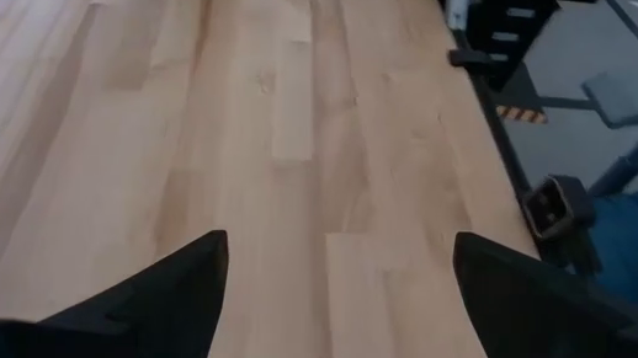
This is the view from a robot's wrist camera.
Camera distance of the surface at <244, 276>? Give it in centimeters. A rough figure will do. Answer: About 32 centimetres.
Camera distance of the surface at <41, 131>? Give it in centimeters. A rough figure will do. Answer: About 37 centimetres.
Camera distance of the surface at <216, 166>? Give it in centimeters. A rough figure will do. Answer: About 37 centimetres.
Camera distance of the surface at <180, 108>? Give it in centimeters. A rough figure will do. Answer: About 41 centimetres.
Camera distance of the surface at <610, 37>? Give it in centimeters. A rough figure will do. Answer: About 214 centimetres.
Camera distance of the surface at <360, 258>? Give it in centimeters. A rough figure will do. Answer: About 34 centimetres.
